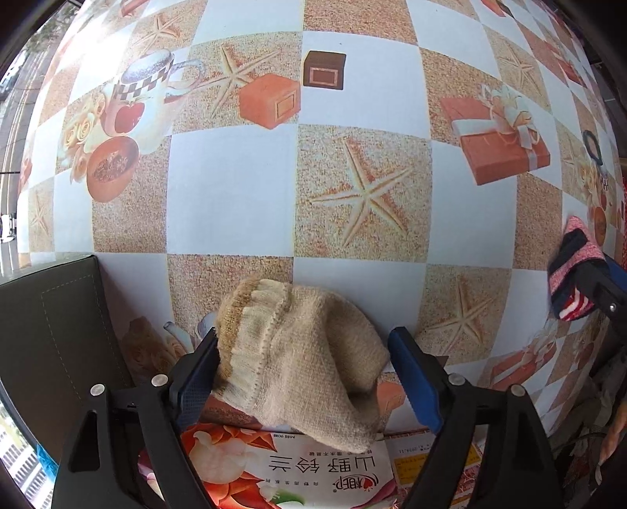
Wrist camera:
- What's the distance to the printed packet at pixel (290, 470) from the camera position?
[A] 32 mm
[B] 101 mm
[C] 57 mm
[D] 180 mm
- [B] 101 mm
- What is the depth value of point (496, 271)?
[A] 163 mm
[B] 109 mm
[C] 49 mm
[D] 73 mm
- [B] 109 mm
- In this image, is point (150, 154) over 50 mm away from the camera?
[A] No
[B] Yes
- [B] Yes
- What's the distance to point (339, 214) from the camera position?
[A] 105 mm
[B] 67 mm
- [A] 105 mm
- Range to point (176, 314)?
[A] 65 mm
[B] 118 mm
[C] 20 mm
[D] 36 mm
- [B] 118 mm
